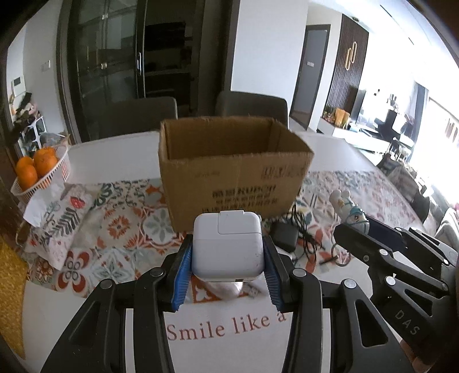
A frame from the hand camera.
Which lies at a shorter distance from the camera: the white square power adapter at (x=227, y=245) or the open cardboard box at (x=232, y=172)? That's the white square power adapter.
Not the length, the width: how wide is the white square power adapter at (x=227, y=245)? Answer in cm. Something like 4.3 centimetres.
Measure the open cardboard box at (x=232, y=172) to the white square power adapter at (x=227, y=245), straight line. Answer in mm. About 141 millimetres.
